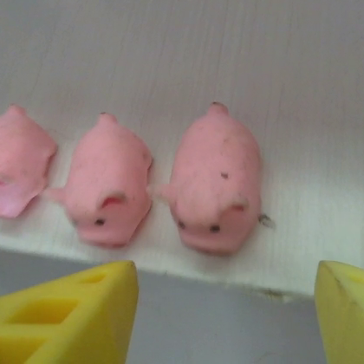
The pink pigs seen at (214, 177) closer than 0.07 m to the fingertips? True or false?
Answer: True.
